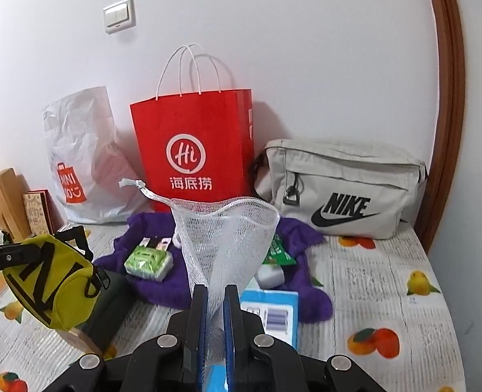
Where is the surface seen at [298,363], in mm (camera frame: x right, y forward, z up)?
(17, 57, -46)

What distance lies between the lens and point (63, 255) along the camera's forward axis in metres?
0.183

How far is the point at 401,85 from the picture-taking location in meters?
0.459

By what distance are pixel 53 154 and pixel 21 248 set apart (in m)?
0.400

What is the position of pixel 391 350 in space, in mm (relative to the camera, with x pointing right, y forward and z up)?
(217, 250, -202)

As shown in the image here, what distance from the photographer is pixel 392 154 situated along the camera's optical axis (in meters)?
0.448

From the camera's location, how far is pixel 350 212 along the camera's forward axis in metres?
0.451

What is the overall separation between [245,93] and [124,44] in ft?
1.150

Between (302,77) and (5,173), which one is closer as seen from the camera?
(302,77)

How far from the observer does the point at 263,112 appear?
1.804ft

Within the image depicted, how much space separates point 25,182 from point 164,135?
2.578 feet

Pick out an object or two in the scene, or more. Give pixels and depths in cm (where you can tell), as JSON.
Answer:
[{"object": "white mesh drawstring bag", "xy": [223, 232]}, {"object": "blue pack", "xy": [271, 309], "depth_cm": 27.1}]

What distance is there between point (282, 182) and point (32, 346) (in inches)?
21.75

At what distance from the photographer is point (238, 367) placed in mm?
59

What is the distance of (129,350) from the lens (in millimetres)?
268

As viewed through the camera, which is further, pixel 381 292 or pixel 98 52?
pixel 98 52

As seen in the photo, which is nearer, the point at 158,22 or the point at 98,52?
the point at 158,22

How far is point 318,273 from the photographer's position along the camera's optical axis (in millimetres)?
400
